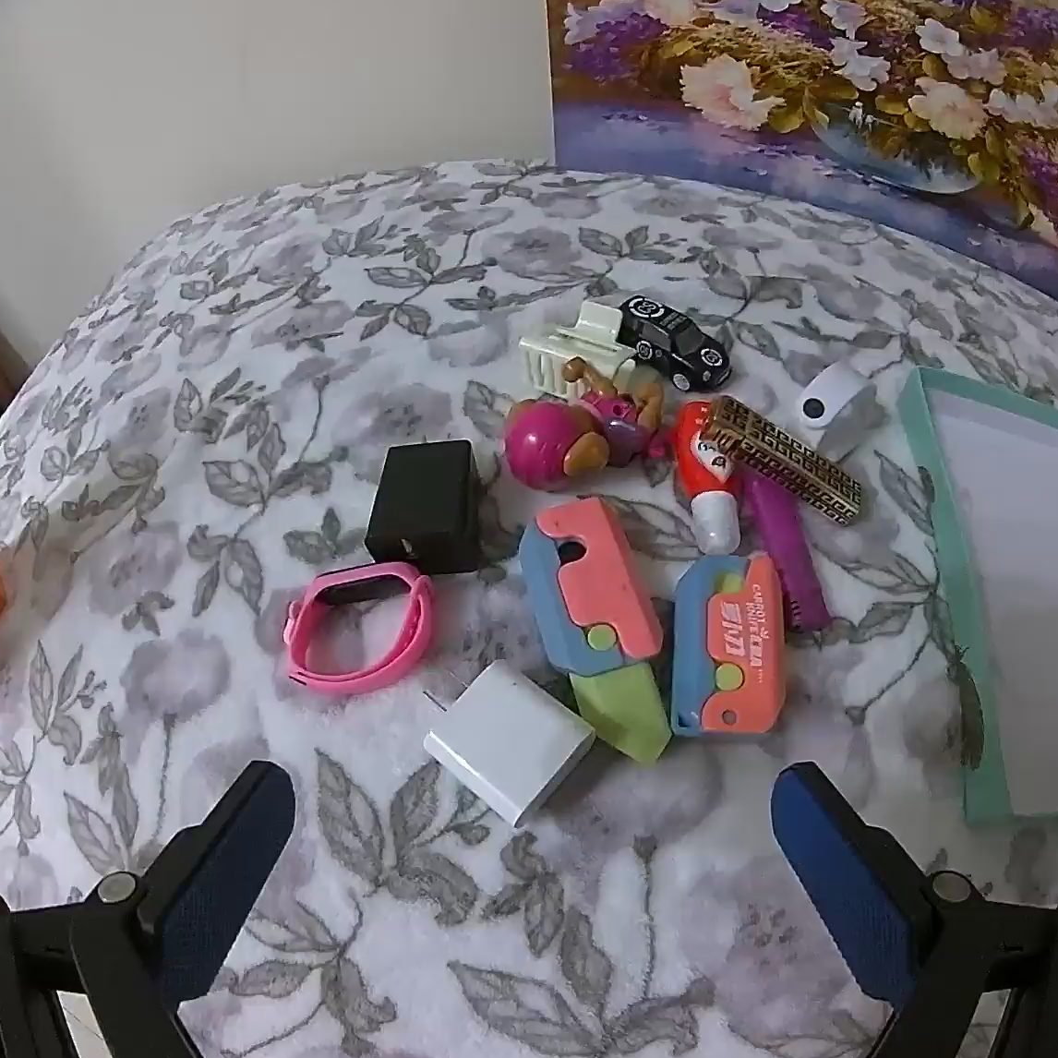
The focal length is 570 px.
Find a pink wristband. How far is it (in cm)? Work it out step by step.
Position in the image: (359, 583)
Endpoints: (354, 567), (362, 692)
Size in pixels = √((362 - 354)² + (692 - 567)²) = 125 px
Physical size ≈ 5.0 cm
Depth = focal length × physical size / size in pixels = 570 × 5.0 / 125 = 22.8 cm
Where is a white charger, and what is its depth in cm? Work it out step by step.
Position in the image: (503, 738)
Endpoints: (459, 698), (559, 782)
Size in pixels = √((559 - 459)² + (782 - 698)²) = 131 px
Physical size ≈ 4.4 cm
Depth = focal length × physical size / size in pixels = 570 × 4.4 / 131 = 19.1 cm
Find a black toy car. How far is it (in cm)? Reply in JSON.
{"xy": [662, 333], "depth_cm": 26.1}
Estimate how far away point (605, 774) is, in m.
0.198
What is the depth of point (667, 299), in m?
0.307
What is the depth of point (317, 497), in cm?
26.3
